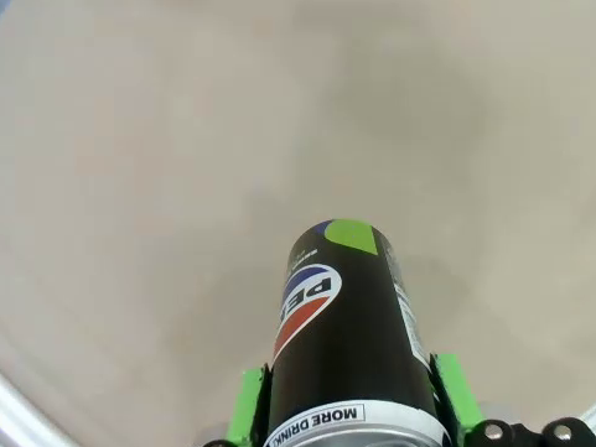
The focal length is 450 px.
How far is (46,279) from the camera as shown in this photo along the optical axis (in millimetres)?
327

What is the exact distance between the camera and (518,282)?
0.296m

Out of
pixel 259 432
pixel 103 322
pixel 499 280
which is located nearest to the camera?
pixel 259 432

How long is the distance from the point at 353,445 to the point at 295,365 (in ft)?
0.104

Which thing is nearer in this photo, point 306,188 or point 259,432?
point 259,432

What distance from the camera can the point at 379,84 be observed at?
0.893 ft

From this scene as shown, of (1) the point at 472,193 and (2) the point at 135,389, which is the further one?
(2) the point at 135,389

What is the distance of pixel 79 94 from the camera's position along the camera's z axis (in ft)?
0.945

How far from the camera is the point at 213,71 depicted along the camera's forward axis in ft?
0.913

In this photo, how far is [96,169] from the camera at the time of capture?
30.0cm

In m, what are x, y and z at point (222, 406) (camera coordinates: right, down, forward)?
(-0.064, 0.149, 0.343)

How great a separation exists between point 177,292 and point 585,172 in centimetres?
30.8

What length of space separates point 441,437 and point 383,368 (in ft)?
0.081

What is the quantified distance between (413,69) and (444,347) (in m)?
0.200

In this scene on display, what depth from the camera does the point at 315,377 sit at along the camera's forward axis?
4.51 inches

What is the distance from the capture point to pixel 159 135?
0.955 ft

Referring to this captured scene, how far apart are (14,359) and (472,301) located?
1.338 feet

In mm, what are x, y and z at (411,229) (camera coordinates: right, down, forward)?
(76, 4, 293)

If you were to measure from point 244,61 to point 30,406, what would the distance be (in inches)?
14.73

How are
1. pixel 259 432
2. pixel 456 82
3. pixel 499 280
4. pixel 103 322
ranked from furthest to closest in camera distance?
pixel 103 322 > pixel 499 280 > pixel 456 82 > pixel 259 432

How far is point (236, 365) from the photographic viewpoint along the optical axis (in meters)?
0.331

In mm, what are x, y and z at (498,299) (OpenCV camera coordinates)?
(146, 54, 300)
